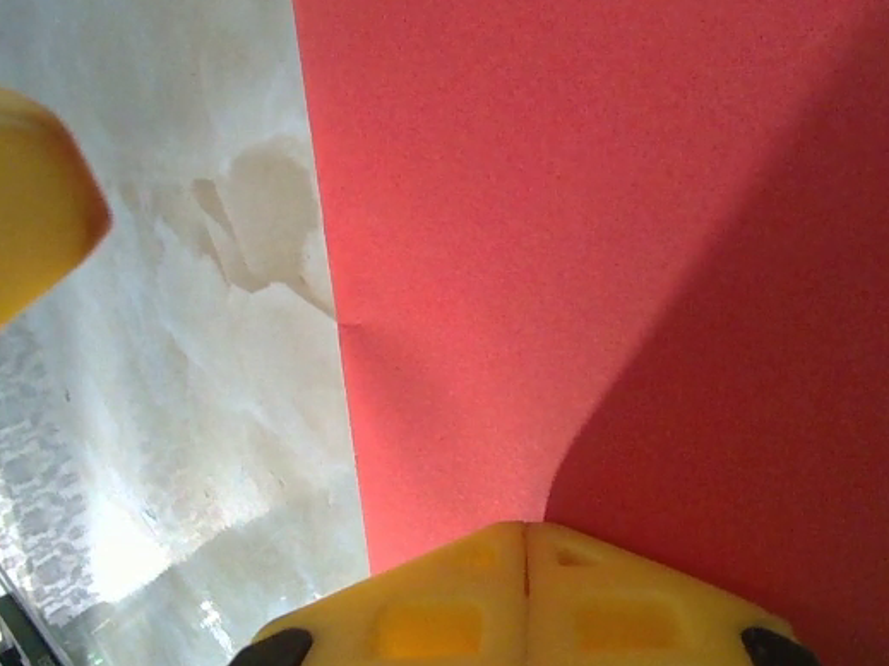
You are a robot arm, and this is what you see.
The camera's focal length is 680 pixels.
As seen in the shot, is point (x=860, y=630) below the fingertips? Yes
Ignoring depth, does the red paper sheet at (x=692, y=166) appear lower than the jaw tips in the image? No
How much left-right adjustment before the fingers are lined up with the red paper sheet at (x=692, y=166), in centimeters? Right 1.6 cm
